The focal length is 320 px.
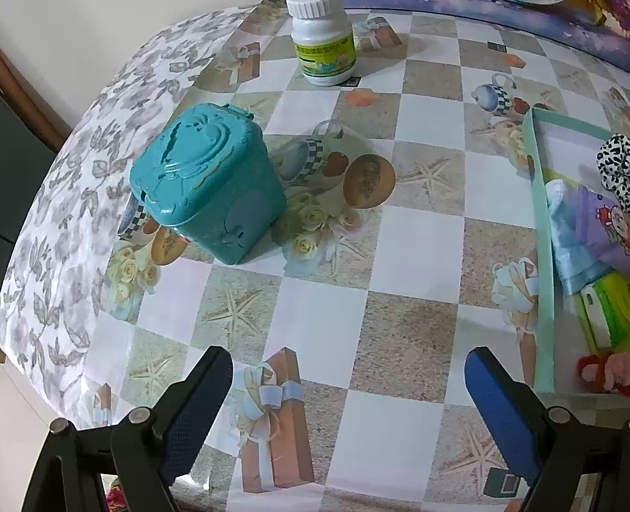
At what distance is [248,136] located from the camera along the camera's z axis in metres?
0.17

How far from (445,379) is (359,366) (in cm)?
5.5

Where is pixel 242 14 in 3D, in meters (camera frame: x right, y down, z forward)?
(-0.140, -0.428, 0.428)

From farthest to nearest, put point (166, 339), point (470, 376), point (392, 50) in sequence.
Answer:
point (392, 50) → point (166, 339) → point (470, 376)

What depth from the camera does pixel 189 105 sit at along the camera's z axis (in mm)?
310

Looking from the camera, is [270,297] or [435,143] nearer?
[270,297]

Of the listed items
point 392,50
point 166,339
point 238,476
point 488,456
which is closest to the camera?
point 488,456

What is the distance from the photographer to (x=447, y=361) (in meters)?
0.18

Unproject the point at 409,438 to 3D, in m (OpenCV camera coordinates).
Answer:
(0.055, 0.111, 0.163)

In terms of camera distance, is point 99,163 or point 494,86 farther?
point 99,163

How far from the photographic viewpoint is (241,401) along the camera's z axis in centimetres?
19.5

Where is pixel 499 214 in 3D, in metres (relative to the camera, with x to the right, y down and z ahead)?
(0.138, -0.032, 0.206)

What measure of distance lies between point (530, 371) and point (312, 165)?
22.8 cm

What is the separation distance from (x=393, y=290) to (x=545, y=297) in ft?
0.34

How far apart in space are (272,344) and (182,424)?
0.14 m

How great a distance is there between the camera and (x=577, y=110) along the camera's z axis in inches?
8.82

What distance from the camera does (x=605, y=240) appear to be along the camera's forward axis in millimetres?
132

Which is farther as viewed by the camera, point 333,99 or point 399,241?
point 333,99

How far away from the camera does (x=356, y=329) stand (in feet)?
0.65

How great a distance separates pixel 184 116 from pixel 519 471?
246 mm

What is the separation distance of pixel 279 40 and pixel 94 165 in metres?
0.30

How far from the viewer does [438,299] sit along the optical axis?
19.4 centimetres

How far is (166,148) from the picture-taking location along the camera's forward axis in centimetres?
17.4
